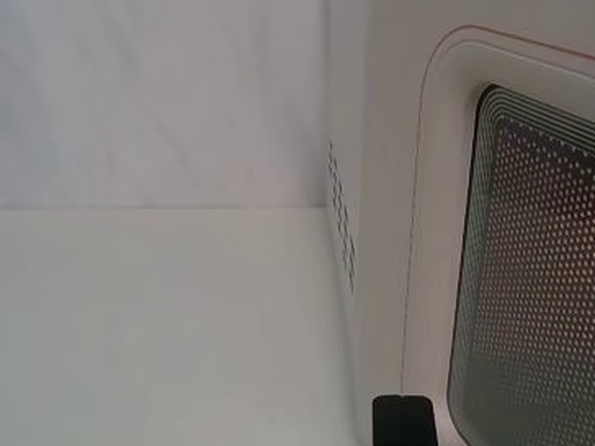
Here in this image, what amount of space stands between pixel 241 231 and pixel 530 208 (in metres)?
0.376

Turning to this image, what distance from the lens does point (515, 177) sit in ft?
0.599

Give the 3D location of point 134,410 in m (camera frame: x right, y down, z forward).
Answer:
(-0.085, 0.099, 0.360)

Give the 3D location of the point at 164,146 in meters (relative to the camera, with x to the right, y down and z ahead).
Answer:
(-0.111, -0.065, 0.558)

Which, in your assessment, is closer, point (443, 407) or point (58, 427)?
point (443, 407)

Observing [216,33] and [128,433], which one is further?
[216,33]

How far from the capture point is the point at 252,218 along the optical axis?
0.559 meters

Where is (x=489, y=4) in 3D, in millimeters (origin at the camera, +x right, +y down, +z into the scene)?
(52, -59, 167)

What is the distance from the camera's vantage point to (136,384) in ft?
1.241

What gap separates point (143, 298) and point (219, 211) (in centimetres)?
13.8

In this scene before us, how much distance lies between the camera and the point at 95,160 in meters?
0.562

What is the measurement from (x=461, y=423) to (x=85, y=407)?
0.713ft

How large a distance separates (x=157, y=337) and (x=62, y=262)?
0.124m

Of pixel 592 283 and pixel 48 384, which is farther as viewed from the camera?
pixel 48 384

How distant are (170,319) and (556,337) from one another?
299 millimetres

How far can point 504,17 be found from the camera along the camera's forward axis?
16.3 centimetres

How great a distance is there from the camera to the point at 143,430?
0.348m

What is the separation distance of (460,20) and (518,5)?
27 mm

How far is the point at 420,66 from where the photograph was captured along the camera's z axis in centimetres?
20.6

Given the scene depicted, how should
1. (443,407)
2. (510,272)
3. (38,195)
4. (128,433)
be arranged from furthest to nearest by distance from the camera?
1. (38,195)
2. (128,433)
3. (443,407)
4. (510,272)

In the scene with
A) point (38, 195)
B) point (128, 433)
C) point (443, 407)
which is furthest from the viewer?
point (38, 195)

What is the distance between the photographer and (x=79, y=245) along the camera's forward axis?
0.516 meters

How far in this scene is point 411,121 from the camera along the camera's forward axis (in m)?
0.218
